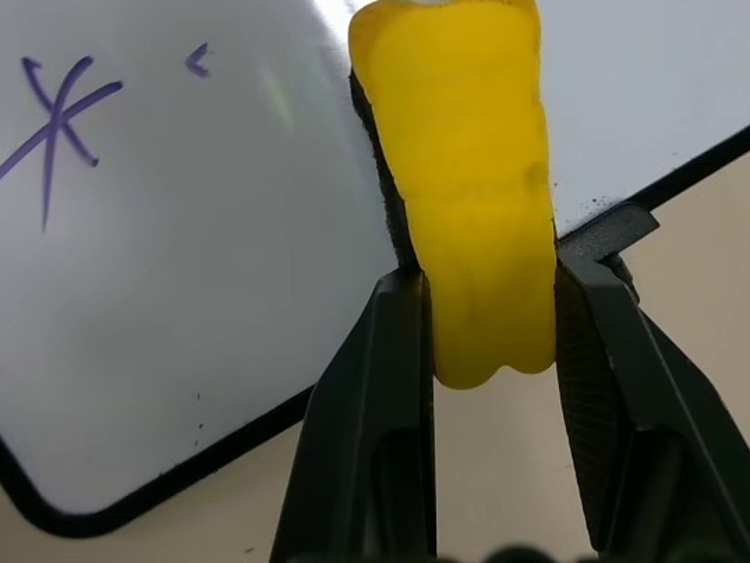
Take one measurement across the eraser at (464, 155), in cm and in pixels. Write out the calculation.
Actual size ≈ 6.1 cm
Endpoints: (437, 3), (502, 366)
Size in the image = √((502 - 437)² + (366 - 3)²) = 369 px
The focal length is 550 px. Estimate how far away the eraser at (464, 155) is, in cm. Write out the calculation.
Depth = focal length × actual size / size in the image = 550 × 6.1 / 369 = 9.1 cm
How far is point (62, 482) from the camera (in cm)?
11.2
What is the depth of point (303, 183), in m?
0.12
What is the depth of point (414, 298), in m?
0.08
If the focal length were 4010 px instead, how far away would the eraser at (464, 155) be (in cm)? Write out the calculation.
Depth = focal length × actual size / size in the image = 4010 × 6.1 / 369 = 66.3 cm
